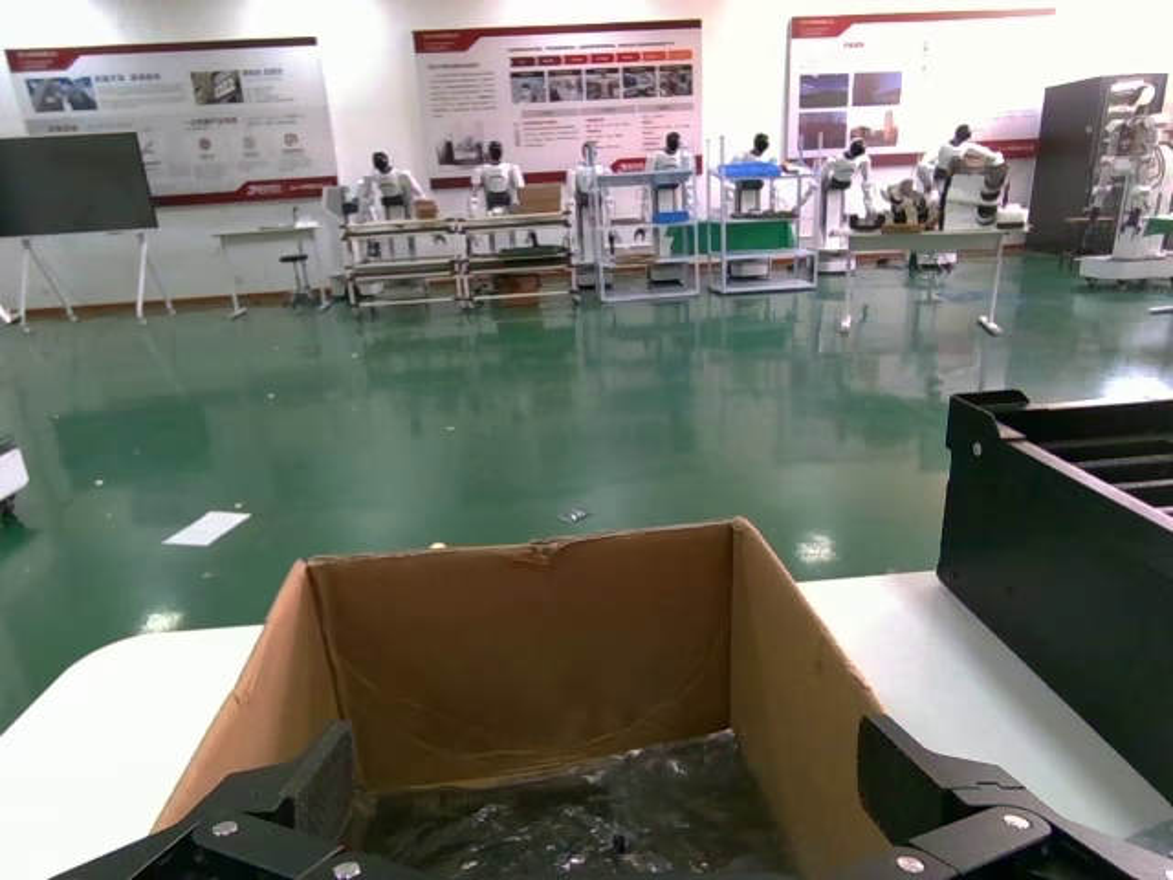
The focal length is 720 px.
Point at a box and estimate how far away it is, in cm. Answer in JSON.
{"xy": [479, 664], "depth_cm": 40.0}
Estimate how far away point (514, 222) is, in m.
5.879
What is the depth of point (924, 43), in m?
6.307
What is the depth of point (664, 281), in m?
6.257
